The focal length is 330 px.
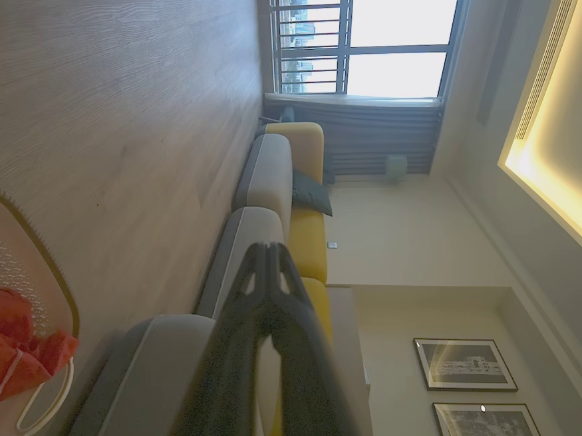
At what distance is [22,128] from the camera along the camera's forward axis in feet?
1.806

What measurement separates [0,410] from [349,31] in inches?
169.94

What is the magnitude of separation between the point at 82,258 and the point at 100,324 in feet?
0.598

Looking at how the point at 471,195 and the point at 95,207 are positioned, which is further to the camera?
the point at 471,195

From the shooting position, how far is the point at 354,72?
404.2 centimetres

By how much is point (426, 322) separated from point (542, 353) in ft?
2.783

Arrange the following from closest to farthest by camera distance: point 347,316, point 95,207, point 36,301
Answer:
point 36,301, point 95,207, point 347,316

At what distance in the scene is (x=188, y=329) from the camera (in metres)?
0.777

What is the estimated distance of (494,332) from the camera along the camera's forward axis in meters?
2.886

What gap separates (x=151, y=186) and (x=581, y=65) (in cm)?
369.6

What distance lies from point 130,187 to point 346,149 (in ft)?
11.634

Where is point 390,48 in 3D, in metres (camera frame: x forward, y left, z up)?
(3.933, -1.187, 2.046)

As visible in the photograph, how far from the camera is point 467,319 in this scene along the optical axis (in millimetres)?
2988

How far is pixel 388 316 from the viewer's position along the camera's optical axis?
3006mm

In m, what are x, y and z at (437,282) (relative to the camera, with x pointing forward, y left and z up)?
(2.880, -1.257, -0.563)

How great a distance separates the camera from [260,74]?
11.630 ft

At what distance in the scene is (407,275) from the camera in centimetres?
293.8

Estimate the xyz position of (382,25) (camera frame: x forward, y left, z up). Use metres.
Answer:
(3.803, -1.068, 2.261)

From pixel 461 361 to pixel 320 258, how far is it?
1.432 metres

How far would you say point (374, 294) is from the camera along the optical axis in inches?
114.97

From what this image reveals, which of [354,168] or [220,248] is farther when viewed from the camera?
[354,168]

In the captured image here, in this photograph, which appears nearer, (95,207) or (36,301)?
(36,301)

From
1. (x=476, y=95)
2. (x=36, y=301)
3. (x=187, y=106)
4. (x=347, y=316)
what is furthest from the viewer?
(x=476, y=95)
